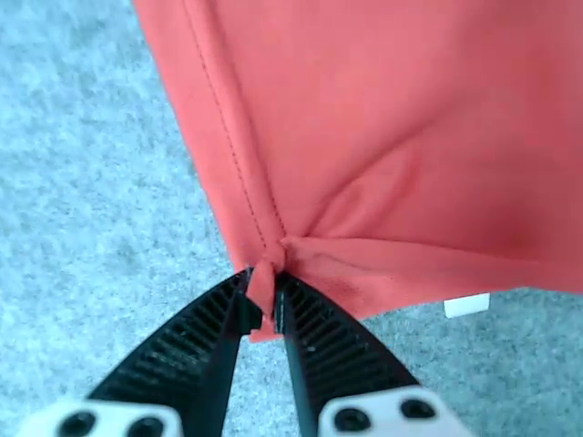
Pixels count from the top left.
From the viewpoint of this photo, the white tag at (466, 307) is 5.8in away.
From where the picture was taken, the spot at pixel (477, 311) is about 5.8in away.
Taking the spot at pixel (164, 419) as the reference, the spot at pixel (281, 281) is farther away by 2.1in.
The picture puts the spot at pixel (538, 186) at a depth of 4.9in.
